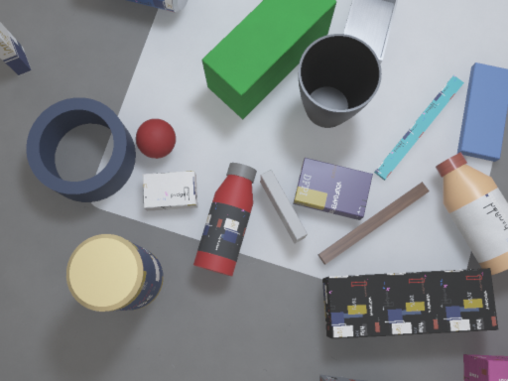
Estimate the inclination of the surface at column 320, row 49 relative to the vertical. 6 deg
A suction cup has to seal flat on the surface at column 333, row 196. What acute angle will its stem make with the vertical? 0 deg
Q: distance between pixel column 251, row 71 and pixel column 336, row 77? 11 cm
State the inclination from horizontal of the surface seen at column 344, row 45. 85 deg
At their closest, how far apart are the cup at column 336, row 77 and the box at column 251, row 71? 2 cm
